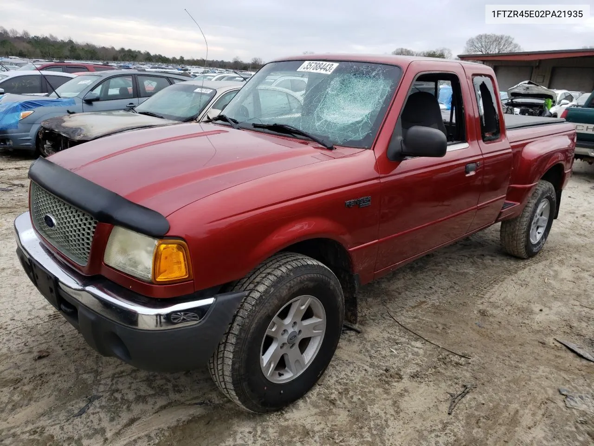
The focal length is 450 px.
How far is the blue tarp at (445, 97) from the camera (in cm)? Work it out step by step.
Opposite edges: (447, 85), (446, 109)
True span ≈ 21.1 cm
Span in the image = √((447 − 446)² + (109 − 85)²) = 24 px
Depth = focal length × true span ÷ span in the image = 450 × 21.1 ÷ 24 = 395.6 cm
